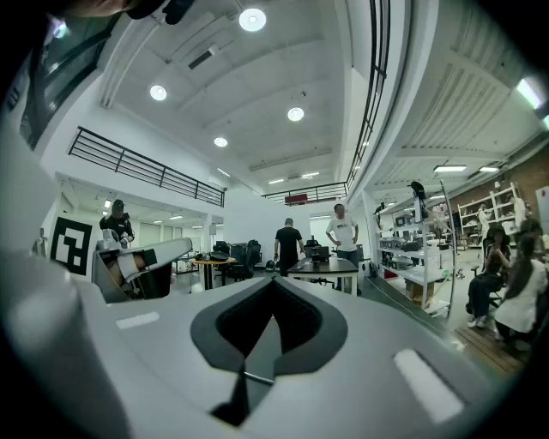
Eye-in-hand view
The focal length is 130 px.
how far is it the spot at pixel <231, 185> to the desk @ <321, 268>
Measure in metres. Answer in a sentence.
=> The direct distance between the spot at pixel <231, 185> and the desk @ <321, 268> works out to 7.83 metres.
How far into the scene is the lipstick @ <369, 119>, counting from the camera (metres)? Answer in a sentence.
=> I don't see the lipstick anywhere in the frame.
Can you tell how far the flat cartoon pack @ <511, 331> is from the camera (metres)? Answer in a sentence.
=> I can't see the flat cartoon pack here.
